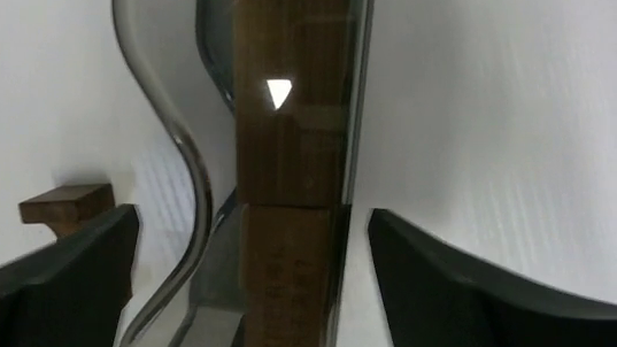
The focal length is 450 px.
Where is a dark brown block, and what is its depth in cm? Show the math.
Position in the image: (66, 203)
Edges: (32, 223), (112, 191)
Span in the image = √((112 - 32)² + (223 - 191)²) = 86 px
Actual span ≈ 3.7 cm
Distance = focal length × actual span / span in the image = 450 × 3.7 / 86 = 19.4 cm
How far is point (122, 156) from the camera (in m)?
0.207
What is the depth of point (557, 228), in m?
0.172
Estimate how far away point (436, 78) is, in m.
0.172
